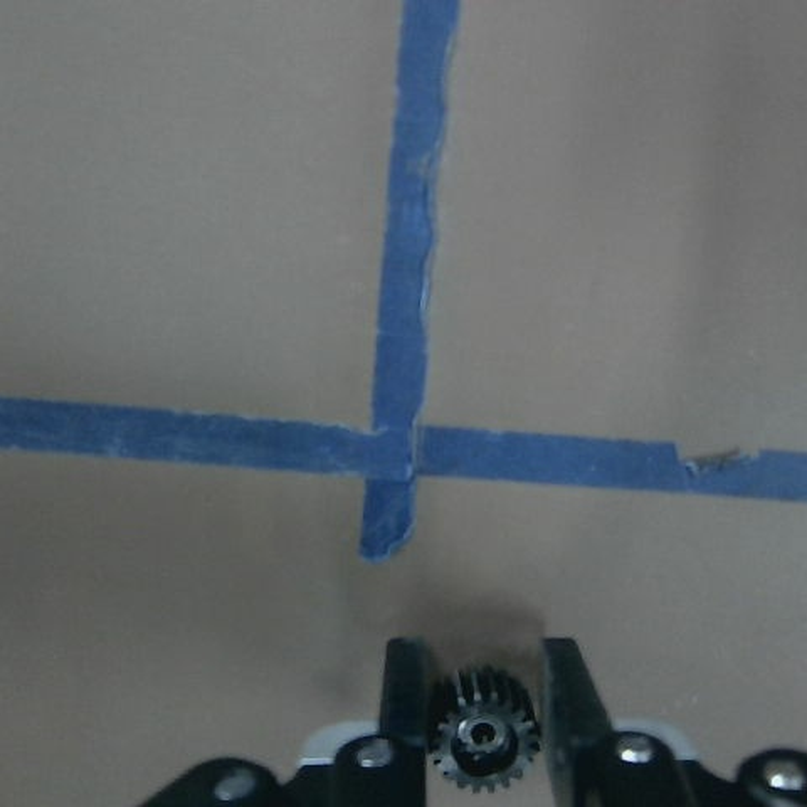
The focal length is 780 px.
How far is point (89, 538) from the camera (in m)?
0.151
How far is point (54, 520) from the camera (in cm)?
15.0
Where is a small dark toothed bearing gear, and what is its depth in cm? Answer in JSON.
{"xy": [481, 732], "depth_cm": 14.4}
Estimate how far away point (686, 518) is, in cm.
15.4
